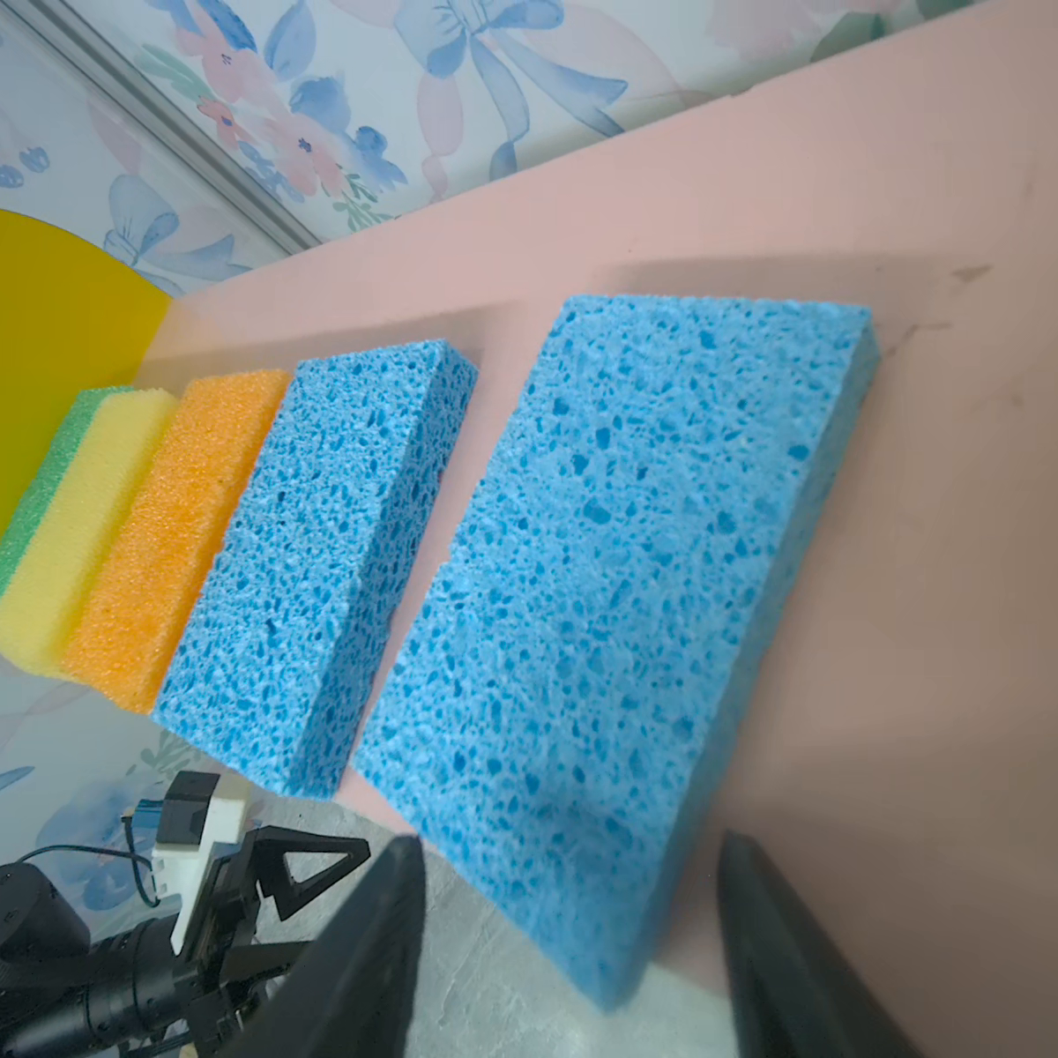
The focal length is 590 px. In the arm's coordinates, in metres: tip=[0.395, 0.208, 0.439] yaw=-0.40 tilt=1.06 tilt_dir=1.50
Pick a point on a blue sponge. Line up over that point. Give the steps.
Blue sponge: pixel (552, 725)
Going straight down, the gripper lands at: (570, 867)
Gap right in the picture ≈ -0.004 m
Gap up in the picture ≈ 0.021 m
Picture right, in the arm's axes = (cos(yaw), sin(yaw)) = (cos(-0.40), sin(-0.40)) = (0.921, -0.389)
Picture up, in the arm's axes = (-sin(yaw), cos(yaw)) = (0.389, 0.921)
Move = gap right × picture right + gap up × picture up = -0.004 × (0.921, -0.389) + 0.021 × (0.389, 0.921) = (0.004, 0.021) m
Target = tip + move = (0.395, 0.208) + (0.004, 0.021) = (0.399, 0.229) m
Length of the move = √(0.004² + 0.021²) = 0.021 m
Already lined up (within 0.02 m)? 0.021 ≥ 0.02, so no
